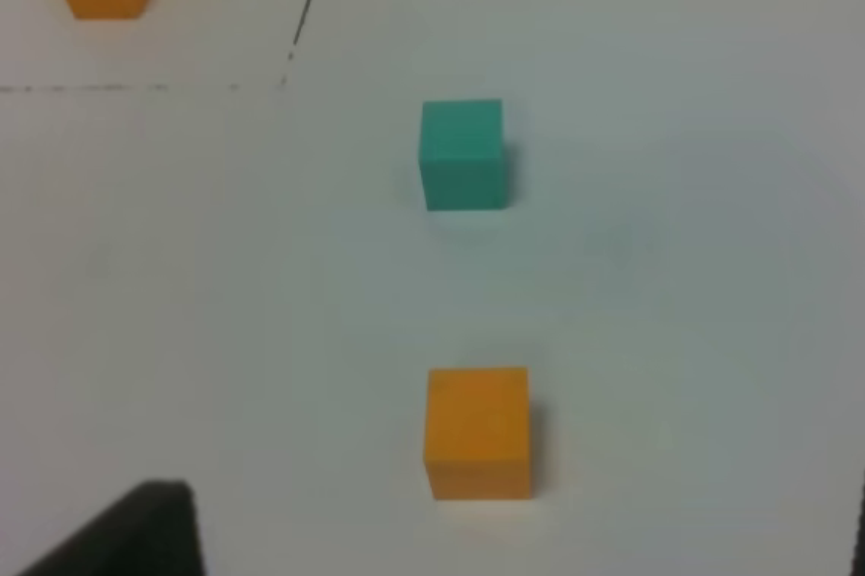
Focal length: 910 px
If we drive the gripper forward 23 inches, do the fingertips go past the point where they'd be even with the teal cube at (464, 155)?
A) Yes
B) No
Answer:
A
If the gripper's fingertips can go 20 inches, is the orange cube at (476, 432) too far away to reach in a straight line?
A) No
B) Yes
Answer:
A
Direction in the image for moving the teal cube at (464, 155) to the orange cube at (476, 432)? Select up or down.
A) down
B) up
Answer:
A
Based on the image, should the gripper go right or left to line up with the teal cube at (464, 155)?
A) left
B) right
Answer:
A
